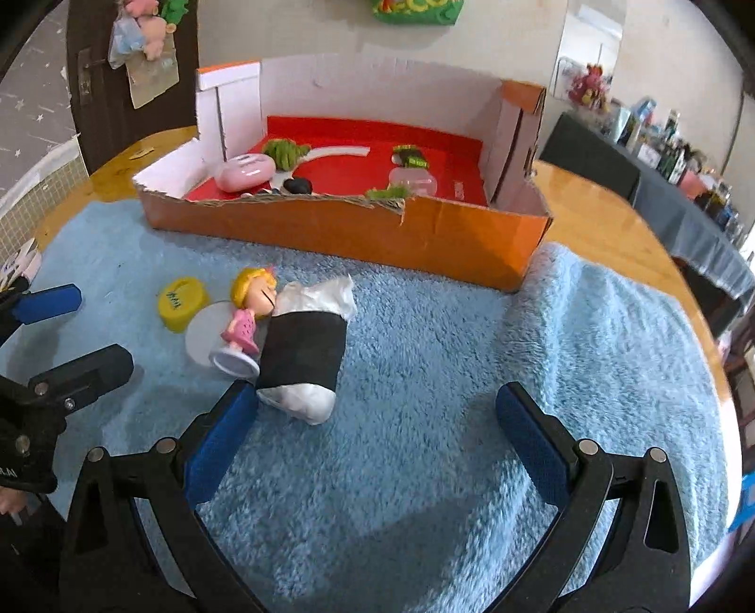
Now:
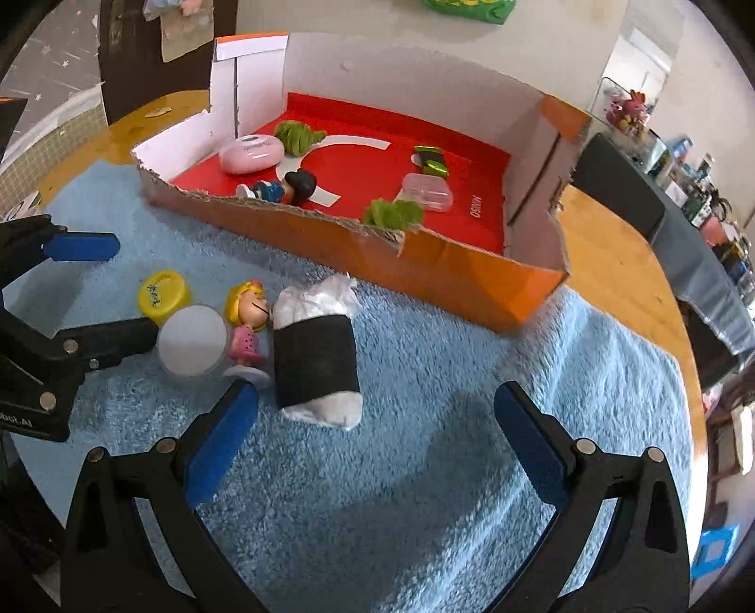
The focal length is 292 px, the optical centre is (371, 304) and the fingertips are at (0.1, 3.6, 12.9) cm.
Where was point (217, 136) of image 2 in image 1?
[208, 162]
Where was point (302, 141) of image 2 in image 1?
[290, 155]
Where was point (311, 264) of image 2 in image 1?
[320, 256]
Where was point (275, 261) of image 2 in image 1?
[286, 258]
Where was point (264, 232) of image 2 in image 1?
[271, 233]
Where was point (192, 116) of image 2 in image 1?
[184, 144]
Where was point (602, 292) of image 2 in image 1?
[593, 249]
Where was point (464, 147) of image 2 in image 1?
[439, 141]
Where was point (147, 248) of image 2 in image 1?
[158, 265]
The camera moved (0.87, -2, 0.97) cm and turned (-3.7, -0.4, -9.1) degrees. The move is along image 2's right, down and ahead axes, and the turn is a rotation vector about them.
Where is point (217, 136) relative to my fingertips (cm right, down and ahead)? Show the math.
Match in image 1: (208, 162)
Lens distortion: too large to triangulate
Estimated depth ≈ 19.4 cm
Right of the camera ≈ -13.2 cm
Down from the camera ≈ -14.4 cm
Offset = (right, down, depth) − fingertips = (-13.2, -14.4, 19.4) − (0.1, 3.6, 12.9) = (-13.3, -18.0, 6.5) cm
Is that point where the fingertips would close? no
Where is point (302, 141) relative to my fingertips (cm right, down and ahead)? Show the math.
Match in image 1: (290, 155)
Lens distortion: large, but it has little effect on this depth
Corrected for the turn = (290, 155) rotated by (3.7, 0.4, 9.1) degrees = (316, 119)
Disparity in y = 119 − 141 = -22 px
Pixels from centre = 119 − 304 = -185 px
Depth = (focal length × move down − pixels from centre × move ahead) / disparity = (292 × (-2) − (-185) × 0.97) / (-22) = (-584 − (-179.45)) / (-22) = -404.55 / (-22) = 18.4 cm
Right of the camera ≈ -5.0 cm
Down from the camera ≈ -11.8 cm
Offset = (right, down, depth) − fingertips = (-5.0, -11.8, 18.4) − (0.1, 3.6, 12.9) = (-5.1, -15.4, 5.5) cm
Is that point where the fingertips would close? no
